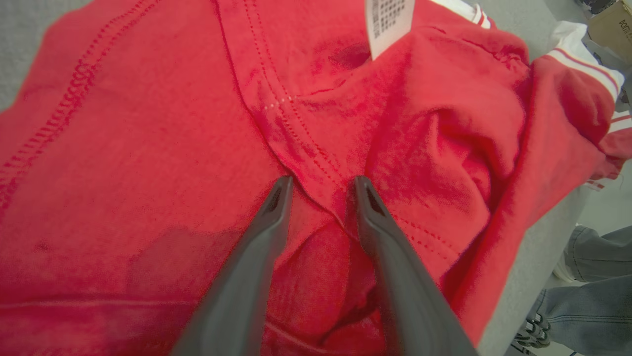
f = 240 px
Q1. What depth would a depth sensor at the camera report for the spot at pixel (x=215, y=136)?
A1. 10.1 cm

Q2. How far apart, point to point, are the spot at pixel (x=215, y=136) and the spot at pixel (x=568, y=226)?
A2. 29.4 cm

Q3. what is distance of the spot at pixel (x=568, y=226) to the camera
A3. 20.6 cm

